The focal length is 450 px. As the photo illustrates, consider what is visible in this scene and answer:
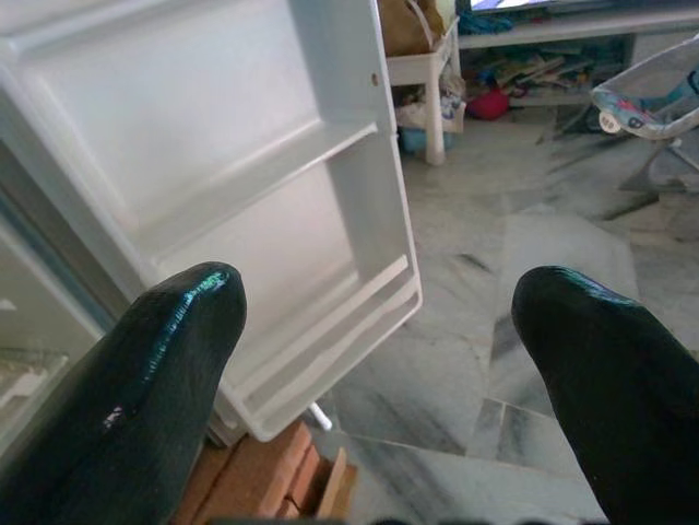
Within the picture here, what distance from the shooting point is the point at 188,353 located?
0.072 metres

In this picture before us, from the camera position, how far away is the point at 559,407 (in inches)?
3.41

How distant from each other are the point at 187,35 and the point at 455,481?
2.590 ft

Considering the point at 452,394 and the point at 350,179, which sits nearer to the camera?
the point at 350,179

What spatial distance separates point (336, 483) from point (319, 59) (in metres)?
0.673

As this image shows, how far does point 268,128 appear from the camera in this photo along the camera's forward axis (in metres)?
0.519

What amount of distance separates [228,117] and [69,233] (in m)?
0.196

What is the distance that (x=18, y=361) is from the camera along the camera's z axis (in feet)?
1.740

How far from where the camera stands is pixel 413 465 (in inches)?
32.44

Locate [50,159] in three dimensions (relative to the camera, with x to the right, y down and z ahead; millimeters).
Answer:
(-251, -85, 366)

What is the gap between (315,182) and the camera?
0.593 meters

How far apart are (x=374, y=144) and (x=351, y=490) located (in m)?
0.614

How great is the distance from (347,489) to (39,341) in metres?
0.554

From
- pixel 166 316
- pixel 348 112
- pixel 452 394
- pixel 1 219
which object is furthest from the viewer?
pixel 452 394

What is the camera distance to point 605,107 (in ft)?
4.231

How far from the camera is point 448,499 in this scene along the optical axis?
30.53 inches

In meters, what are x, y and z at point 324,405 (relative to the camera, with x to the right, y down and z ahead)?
(-0.061, 0.300, 0.937)

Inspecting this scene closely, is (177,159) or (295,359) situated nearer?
(177,159)

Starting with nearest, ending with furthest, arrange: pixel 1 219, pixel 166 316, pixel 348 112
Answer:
pixel 166 316
pixel 1 219
pixel 348 112

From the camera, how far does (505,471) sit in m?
0.793

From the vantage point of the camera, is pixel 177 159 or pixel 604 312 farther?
pixel 177 159

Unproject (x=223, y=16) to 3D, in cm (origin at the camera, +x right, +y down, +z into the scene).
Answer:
(-12.9, -24.2, 43.7)

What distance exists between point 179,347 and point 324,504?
77.9 centimetres
